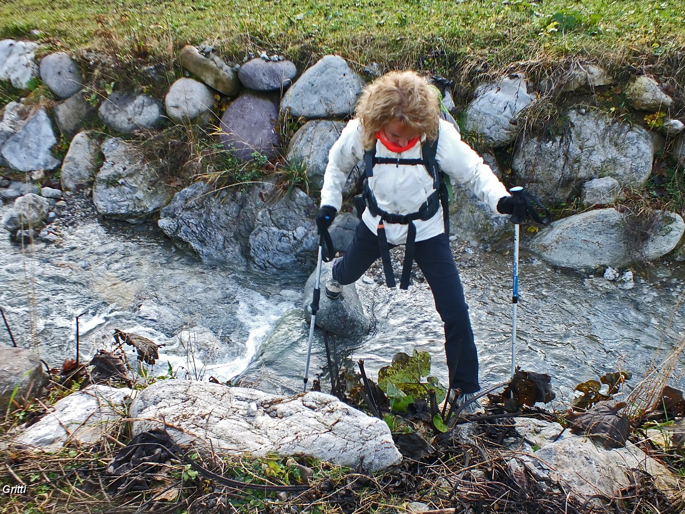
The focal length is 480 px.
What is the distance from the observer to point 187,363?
12.7 ft

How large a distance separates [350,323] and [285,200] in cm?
214

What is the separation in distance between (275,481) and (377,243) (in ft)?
7.33

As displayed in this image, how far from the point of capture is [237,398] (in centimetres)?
304

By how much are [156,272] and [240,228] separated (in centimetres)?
122

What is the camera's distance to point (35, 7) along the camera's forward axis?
996 cm

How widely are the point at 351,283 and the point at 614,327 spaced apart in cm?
301

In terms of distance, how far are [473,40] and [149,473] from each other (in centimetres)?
690

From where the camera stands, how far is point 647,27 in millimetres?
6780

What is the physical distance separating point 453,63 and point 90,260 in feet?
18.9

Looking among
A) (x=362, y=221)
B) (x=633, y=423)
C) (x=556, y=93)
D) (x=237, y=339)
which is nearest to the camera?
(x=633, y=423)

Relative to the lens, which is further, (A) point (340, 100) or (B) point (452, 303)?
(A) point (340, 100)

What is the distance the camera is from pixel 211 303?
5751mm

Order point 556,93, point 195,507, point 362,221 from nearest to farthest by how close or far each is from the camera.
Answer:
point 195,507, point 362,221, point 556,93

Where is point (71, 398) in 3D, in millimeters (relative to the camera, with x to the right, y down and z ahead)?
(-1727, 901, 3048)

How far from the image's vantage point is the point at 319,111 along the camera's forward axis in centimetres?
675

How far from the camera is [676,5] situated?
752 cm

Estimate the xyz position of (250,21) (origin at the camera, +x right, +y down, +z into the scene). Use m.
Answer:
(-1.51, -3.87, 7.90)

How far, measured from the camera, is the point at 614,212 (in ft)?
19.9

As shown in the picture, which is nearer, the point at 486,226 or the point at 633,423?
the point at 633,423

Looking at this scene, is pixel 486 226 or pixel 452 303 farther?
pixel 486 226

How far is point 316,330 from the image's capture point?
208 inches

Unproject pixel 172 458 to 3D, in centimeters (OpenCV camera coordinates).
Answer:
(-92, 110, 258)
